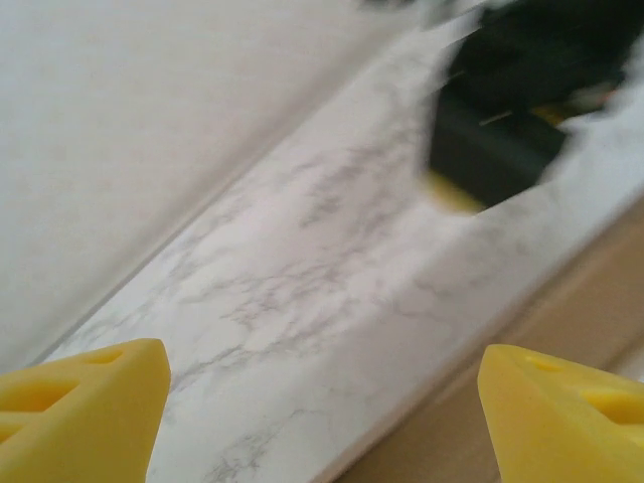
I want the one farther from the camera, point (256, 314) or point (279, 459). point (256, 314)
Tell me which of point (26, 19) and point (15, 180) sits nearer to the lens. point (26, 19)
I'd like the distance from the camera to point (266, 109). 62.7 cm
Give me the depth of point (590, 167). 41.1 cm
Determine the distance from point (261, 98) to point (256, 314). 33.7 cm
Distance between point (590, 167) and point (279, 459) please 43.7 cm
how far away is point (26, 19) from point (15, 180) 18.5 cm
